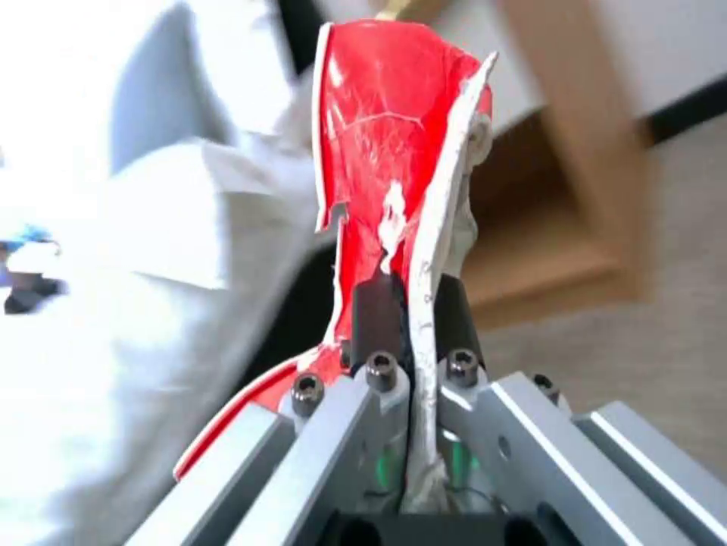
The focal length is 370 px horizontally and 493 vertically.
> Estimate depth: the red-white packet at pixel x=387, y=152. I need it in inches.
5.3
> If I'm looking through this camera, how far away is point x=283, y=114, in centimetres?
76.7
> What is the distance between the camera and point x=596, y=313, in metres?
0.570
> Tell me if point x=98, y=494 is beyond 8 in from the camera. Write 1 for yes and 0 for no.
1
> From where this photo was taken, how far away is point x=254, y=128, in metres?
0.727
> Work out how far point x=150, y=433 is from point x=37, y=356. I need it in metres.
0.145
